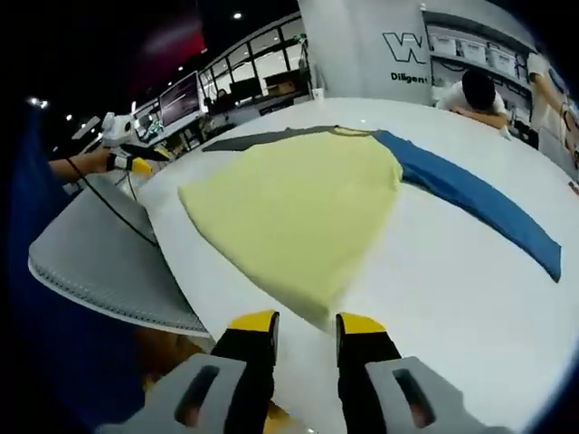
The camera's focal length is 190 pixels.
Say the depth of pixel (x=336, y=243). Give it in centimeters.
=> Approx. 19.7 cm.
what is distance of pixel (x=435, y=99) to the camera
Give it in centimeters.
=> Approx. 68.7 cm.
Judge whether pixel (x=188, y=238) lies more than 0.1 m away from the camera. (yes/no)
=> Yes.
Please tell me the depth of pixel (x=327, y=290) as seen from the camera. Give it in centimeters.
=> Approx. 15.8 cm.
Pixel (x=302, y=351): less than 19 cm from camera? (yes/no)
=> Yes.
